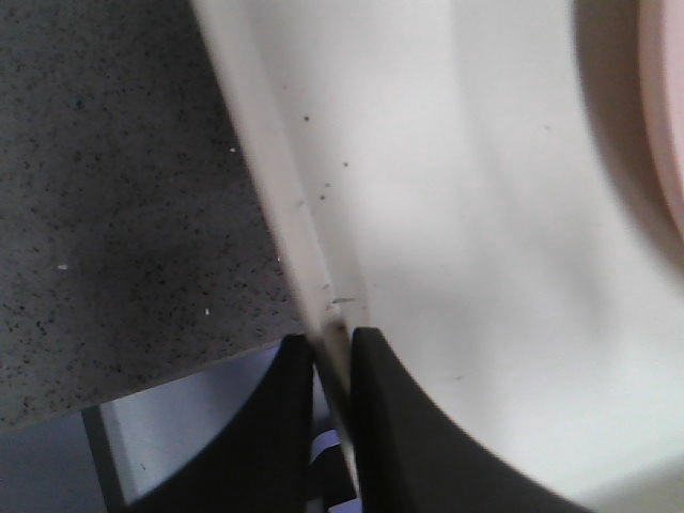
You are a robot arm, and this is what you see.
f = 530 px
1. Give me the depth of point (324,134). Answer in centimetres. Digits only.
12.7
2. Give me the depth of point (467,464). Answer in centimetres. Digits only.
6.9
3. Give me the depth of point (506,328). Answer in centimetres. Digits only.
13.7
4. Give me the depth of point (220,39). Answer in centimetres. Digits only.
12.3
